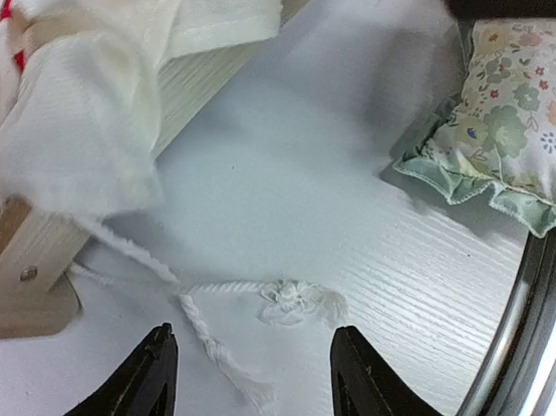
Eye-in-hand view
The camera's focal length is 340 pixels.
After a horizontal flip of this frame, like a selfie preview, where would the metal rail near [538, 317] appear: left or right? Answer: left
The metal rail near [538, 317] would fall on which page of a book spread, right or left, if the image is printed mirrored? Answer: left
